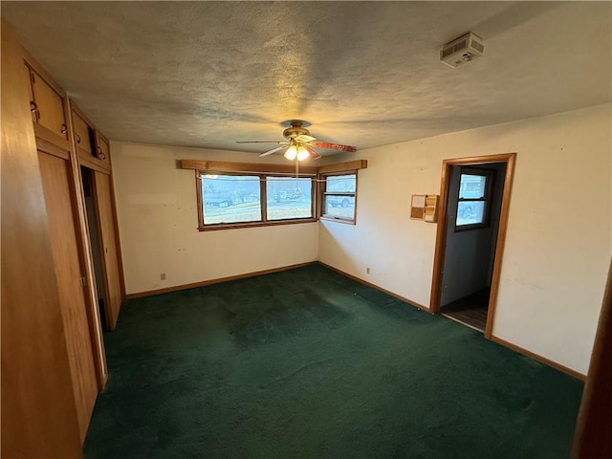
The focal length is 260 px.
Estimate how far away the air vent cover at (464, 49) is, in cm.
123.3
